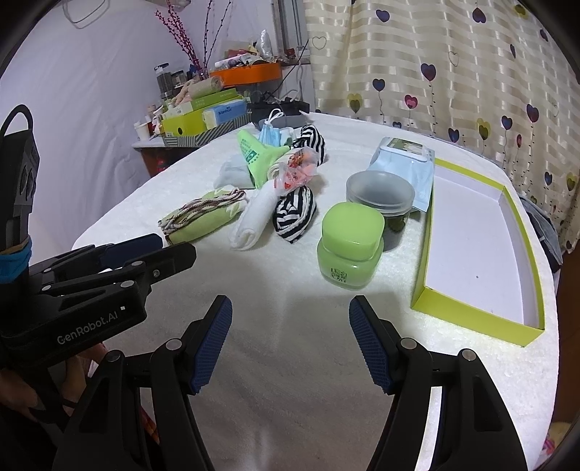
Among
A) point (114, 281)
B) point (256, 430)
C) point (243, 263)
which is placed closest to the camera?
point (114, 281)

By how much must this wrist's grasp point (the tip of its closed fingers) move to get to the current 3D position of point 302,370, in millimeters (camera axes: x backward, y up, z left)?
(-16, -57, -9)

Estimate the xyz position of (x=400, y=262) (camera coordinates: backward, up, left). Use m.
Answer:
(-0.204, -0.020, -0.113)

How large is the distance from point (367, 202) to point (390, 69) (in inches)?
26.61

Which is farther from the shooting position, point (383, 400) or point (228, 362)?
point (228, 362)

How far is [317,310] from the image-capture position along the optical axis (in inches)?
7.12

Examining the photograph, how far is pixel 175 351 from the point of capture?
0.07 metres

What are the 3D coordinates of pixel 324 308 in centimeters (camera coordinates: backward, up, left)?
(-18.1, -5.5, -3.0)

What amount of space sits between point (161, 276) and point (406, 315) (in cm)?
18.9

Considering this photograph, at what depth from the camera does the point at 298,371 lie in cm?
14.5

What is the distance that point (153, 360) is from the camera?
61 millimetres

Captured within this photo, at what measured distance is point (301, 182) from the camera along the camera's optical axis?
0.25 metres

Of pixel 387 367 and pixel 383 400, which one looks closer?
pixel 387 367

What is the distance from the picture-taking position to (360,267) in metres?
0.17

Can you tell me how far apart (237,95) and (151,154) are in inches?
25.43

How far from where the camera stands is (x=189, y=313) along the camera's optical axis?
0.19 meters

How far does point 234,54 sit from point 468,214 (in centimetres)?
100.8

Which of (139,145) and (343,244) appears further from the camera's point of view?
(139,145)

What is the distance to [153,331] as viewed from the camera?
0.568 feet

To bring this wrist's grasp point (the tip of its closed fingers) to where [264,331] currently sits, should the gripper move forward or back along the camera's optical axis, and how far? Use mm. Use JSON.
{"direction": "forward", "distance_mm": 42}

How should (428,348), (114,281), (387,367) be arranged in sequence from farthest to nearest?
(428,348), (114,281), (387,367)

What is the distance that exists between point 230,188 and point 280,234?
99 mm

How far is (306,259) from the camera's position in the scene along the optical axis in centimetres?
22.2

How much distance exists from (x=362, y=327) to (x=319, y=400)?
7.9cm

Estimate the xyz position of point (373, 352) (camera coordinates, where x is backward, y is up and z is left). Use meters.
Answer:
(-0.079, -0.045, -0.035)

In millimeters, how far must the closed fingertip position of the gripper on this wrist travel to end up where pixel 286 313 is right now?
57

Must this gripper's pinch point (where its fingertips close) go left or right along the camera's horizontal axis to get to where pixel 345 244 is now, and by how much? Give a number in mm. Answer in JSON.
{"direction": "right", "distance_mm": 40}
